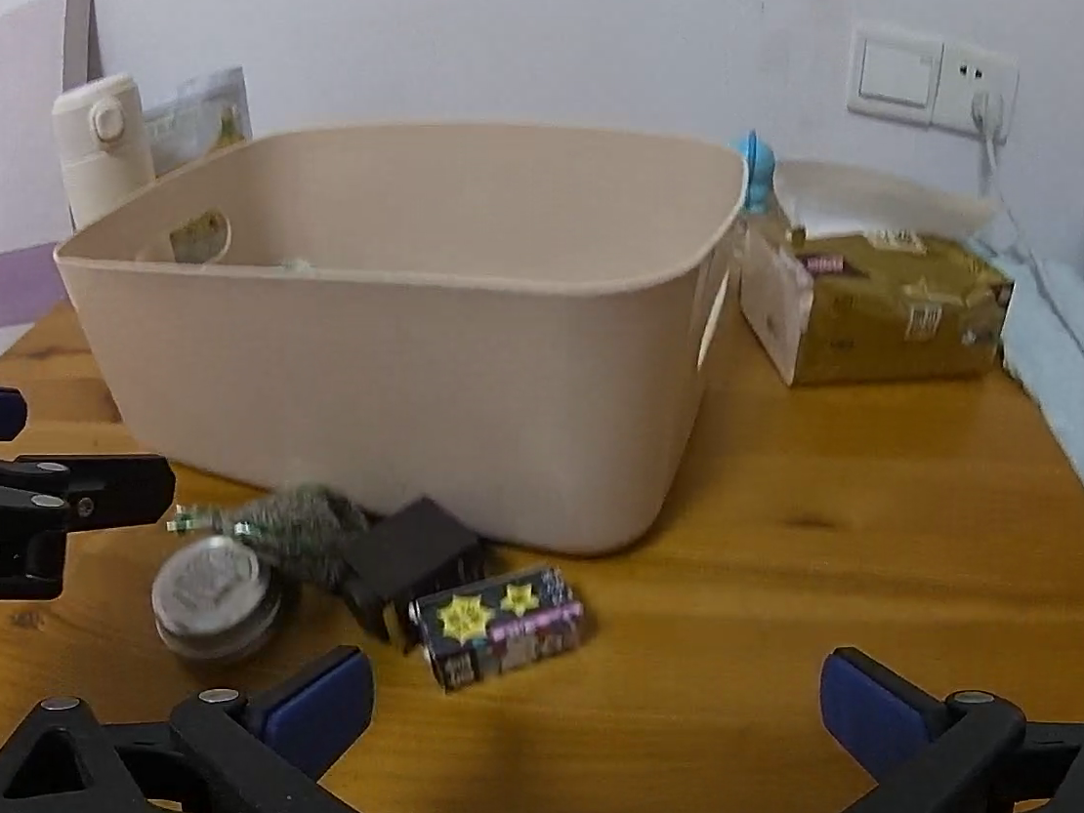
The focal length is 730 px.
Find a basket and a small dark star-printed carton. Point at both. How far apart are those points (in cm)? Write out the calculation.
Basket: pixel (469, 317), depth: about 19.7 cm
Small dark star-printed carton: pixel (479, 630), depth: about 22.2 cm
Gap in the image plane: about 9.1 cm
Depth gap = 22.2 - 19.7 = 2.5 cm
Straight-line distance = sqrt(gap in the image plane^2 + depth gap^2) = sqrt(9.1^2 + 2.5^2) = 9.4 cm
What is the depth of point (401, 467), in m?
0.249
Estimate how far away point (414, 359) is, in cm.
21.2
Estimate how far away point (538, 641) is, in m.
0.231
